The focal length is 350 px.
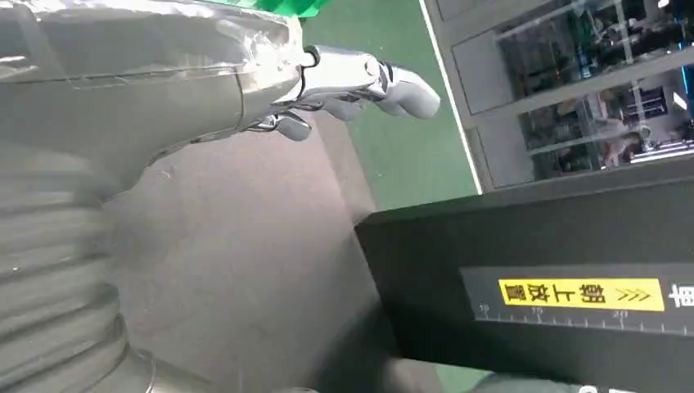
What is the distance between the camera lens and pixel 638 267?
188mm

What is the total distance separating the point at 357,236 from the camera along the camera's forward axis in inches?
12.36

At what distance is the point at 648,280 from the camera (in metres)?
0.187

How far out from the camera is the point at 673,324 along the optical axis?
0.187m

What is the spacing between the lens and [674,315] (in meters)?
0.186

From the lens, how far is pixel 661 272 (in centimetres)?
18.2
